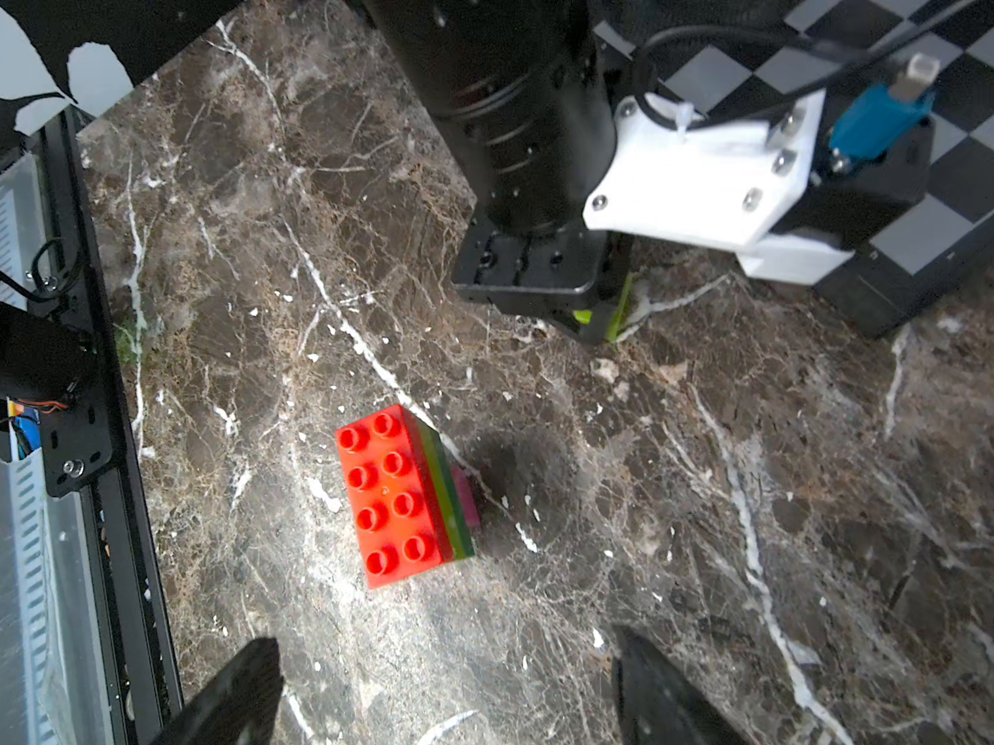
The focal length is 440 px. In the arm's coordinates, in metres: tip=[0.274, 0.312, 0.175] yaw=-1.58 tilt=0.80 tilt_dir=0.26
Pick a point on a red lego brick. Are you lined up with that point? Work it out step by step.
Red lego brick: pixel (398, 524)
Going straight down, the gripper lands at: (520, 590)
Gap right in the image ~ -0.036 m
Gap up in the image ~ 0.029 m
Image right, in the arm's axes = (cos(yaw), sin(yaw)) = (cos(-1.58), sin(-1.58)) = (-0.009, -1.000)
Image up, in the arm's axes = (-sin(yaw), cos(yaw)) = (1.000, -0.009)
Move = gap right * image right + gap up * image up = -0.036 * (-0.009, -1.000) + 0.029 * (1.000, -0.009) = (0.029, 0.036) m
New position = tip + move = (0.274, 0.312) + (0.029, 0.036) = (0.303, 0.348) m
Length of the move = sqrt(0.029**2 + 0.036**2) = 0.046 m
Lined up (within 0.02 m)? 0.046 >= 0.02, so no
